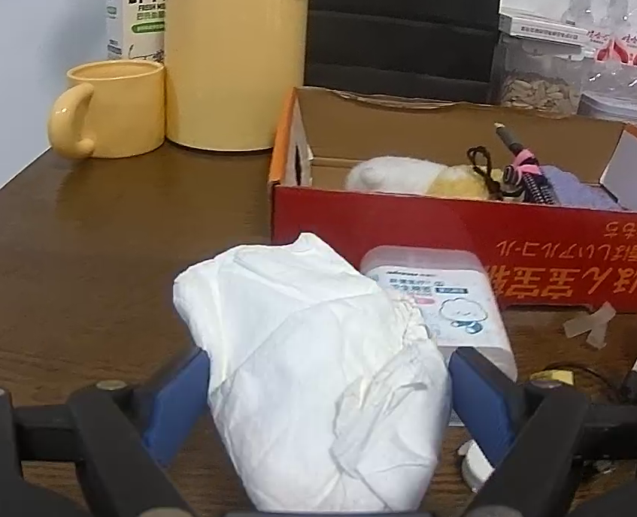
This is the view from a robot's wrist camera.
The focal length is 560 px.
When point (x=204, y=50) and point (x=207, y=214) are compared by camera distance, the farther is point (x=204, y=50).
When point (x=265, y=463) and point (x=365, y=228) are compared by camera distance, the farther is point (x=365, y=228).
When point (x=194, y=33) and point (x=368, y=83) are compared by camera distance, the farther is point (x=368, y=83).
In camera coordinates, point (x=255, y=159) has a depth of 0.502 m.
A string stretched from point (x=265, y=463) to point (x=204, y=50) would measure 0.427 m.
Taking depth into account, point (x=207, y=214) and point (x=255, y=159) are 0.118 m apart.
